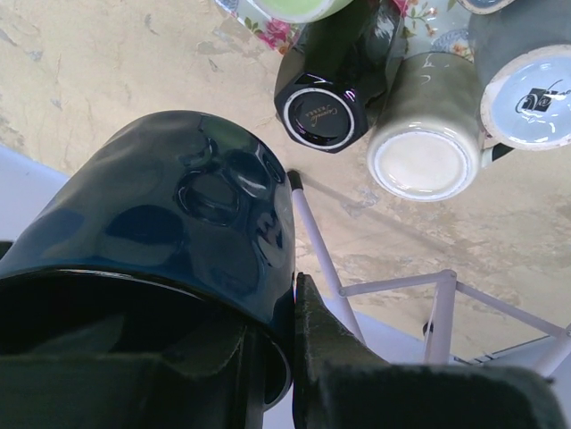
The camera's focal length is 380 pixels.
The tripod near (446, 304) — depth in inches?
The camera is 16.5 inches from the tripod near (446, 304).
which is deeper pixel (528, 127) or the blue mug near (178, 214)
Pixel (528, 127) is more distant.
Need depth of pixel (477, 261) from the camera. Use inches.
Somewhere near 18.5 inches.
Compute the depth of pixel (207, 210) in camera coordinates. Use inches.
4.2 inches, roughly.
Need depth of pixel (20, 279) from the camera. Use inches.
It's about 3.5 inches away.
